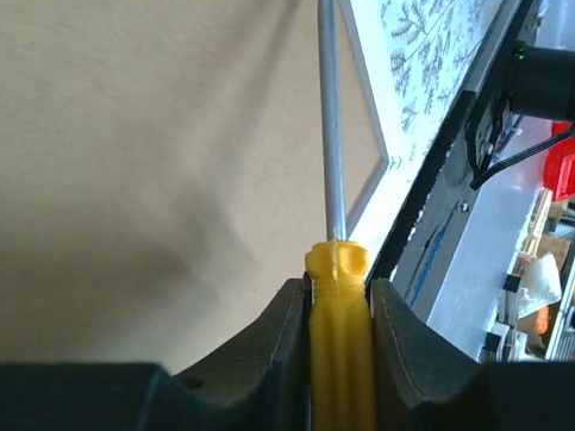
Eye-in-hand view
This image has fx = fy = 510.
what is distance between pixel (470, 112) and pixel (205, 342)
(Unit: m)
Around 0.325 metres.
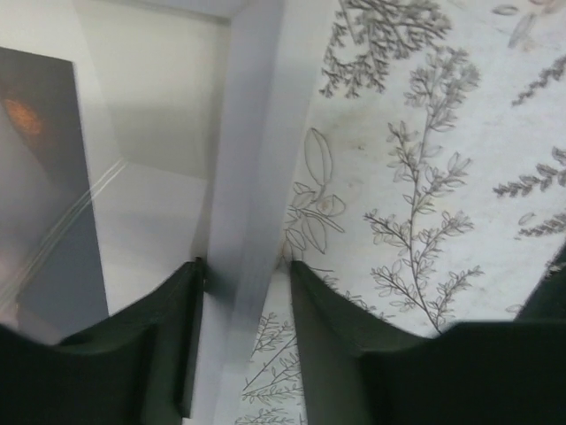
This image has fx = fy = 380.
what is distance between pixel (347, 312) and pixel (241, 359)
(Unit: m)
Around 0.113 metres.
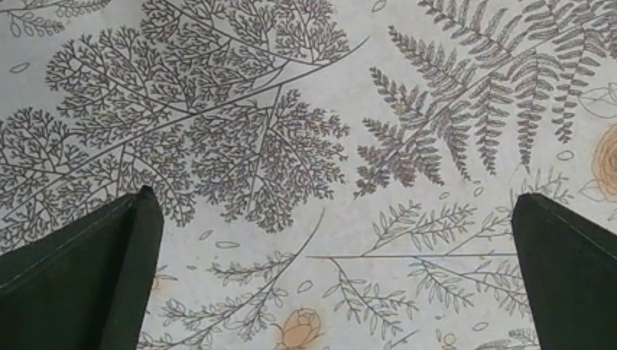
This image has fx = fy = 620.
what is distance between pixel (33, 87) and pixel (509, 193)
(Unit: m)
Around 0.199 metres.
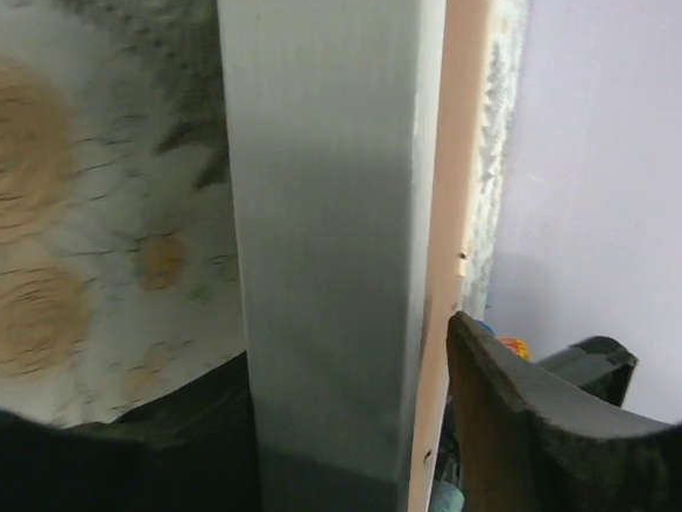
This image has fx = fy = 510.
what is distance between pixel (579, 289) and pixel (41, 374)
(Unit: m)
Around 0.636 metres.
